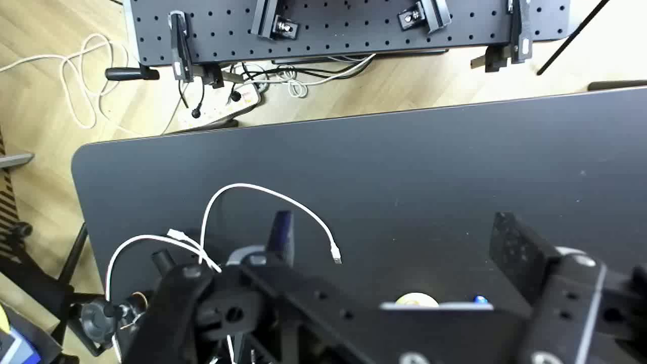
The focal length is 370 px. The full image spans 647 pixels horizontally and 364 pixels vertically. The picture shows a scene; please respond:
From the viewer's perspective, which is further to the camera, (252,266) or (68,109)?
(68,109)

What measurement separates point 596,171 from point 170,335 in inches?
26.16

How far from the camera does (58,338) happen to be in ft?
4.046

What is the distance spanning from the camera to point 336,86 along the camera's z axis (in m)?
1.396

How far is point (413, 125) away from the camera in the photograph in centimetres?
58.3

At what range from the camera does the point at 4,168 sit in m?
1.672

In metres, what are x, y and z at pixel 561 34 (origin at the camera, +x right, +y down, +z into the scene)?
(0.334, -0.211, 0.524)

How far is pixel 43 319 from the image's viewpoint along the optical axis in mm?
1243

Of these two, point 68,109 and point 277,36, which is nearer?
point 277,36

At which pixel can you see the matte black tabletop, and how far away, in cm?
(440, 192), 60.6 cm

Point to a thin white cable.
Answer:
[335,252]

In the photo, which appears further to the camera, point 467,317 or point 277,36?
point 277,36

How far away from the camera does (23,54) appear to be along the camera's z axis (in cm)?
154.8

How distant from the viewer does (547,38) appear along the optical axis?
0.527 metres

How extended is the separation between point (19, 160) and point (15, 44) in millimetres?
482

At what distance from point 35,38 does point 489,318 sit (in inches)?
78.45

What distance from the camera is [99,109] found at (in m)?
1.559

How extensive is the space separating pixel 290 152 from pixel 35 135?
158.4 centimetres

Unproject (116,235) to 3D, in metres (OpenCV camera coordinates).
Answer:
(-0.393, 0.097, 0.698)
